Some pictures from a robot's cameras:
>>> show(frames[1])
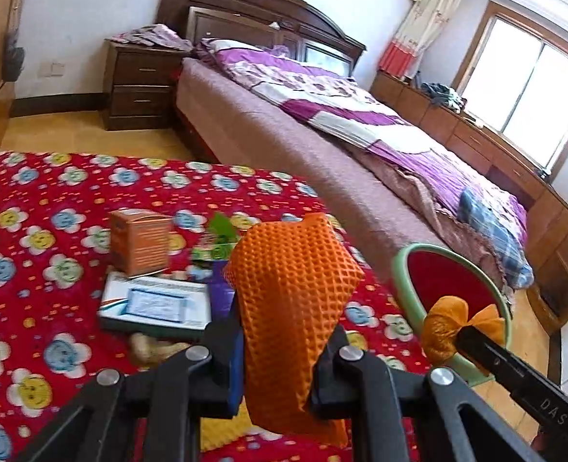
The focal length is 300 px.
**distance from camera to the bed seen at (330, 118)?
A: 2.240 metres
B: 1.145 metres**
B

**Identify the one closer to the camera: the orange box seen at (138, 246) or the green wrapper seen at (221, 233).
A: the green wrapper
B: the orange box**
B

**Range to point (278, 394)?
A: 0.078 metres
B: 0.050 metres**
A

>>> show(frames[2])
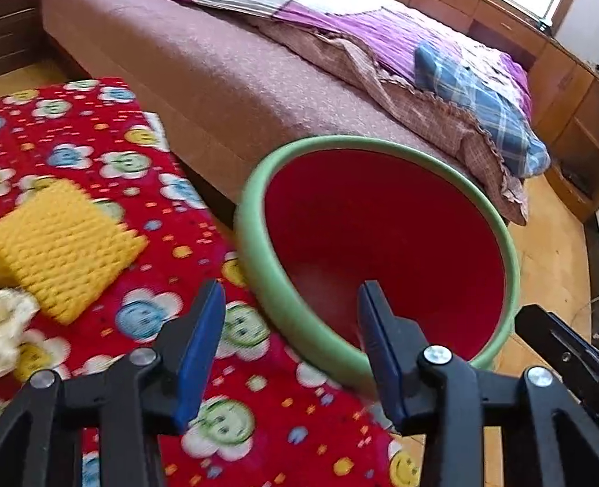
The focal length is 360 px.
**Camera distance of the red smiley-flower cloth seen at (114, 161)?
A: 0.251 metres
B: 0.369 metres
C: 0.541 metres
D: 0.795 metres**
A

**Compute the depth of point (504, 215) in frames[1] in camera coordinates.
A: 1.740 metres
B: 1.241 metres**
B

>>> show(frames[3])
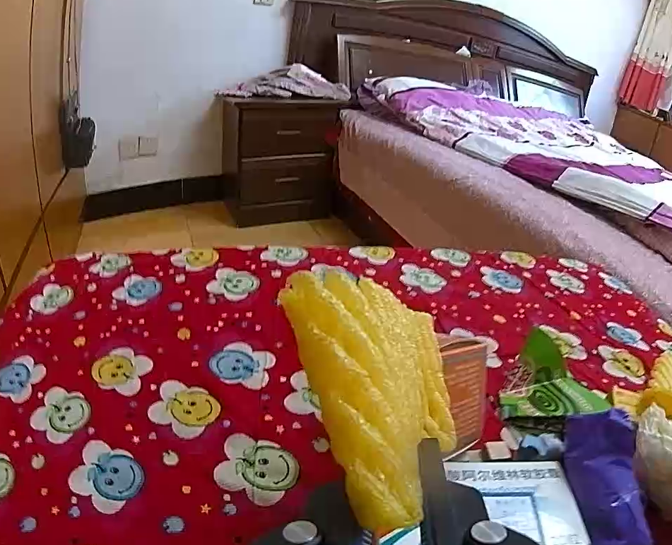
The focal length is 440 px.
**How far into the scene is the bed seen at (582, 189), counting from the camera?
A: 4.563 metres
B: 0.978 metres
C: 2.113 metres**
B

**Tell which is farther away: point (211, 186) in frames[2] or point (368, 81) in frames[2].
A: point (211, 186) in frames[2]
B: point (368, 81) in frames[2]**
A

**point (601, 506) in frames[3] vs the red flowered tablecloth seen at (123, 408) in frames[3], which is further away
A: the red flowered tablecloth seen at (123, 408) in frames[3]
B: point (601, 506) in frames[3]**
A

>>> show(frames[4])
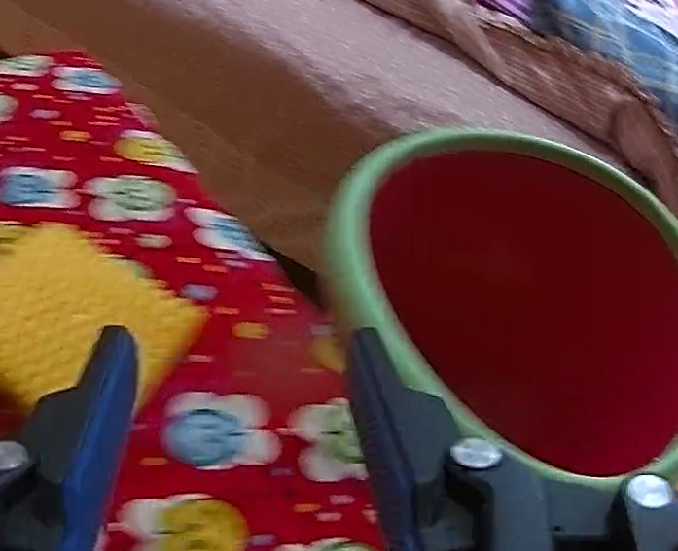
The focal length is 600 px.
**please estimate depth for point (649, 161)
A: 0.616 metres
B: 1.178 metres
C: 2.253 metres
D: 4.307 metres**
A

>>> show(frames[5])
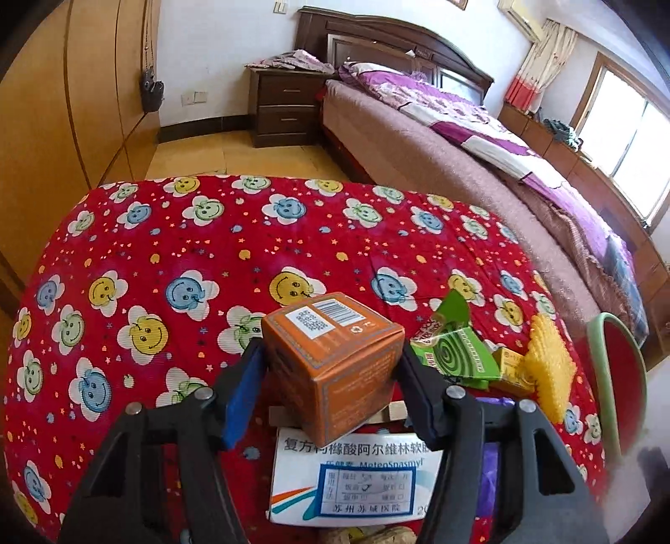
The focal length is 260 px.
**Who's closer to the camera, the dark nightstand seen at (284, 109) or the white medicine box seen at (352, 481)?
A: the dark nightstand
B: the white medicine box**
B

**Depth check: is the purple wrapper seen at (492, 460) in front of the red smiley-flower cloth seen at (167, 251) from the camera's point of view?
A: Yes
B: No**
A

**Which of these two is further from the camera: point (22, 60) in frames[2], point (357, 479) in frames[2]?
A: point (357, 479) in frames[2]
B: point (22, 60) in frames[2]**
B

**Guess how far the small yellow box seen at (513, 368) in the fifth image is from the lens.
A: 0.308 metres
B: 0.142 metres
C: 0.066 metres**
B

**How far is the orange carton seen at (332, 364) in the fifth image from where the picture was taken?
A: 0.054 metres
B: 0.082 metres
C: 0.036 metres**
B

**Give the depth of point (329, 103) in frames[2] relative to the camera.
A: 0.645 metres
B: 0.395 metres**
A

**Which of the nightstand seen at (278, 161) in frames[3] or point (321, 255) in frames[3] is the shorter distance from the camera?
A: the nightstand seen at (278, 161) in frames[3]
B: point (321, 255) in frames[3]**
B

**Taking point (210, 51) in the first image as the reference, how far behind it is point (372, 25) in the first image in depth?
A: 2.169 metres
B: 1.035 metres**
B

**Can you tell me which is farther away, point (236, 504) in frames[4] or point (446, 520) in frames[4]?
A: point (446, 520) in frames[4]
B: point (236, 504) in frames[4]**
B

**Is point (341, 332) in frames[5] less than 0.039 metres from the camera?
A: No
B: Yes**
A

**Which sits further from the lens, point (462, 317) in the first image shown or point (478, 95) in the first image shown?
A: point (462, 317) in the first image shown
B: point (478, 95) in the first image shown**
B

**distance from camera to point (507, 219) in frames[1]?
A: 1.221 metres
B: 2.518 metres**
A

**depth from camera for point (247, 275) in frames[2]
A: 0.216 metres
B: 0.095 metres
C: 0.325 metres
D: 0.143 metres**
A

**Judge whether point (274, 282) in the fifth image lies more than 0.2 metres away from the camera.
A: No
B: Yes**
A

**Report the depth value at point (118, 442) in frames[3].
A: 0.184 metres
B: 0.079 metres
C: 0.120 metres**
A

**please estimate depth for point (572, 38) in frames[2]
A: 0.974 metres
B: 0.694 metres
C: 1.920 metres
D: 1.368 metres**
C

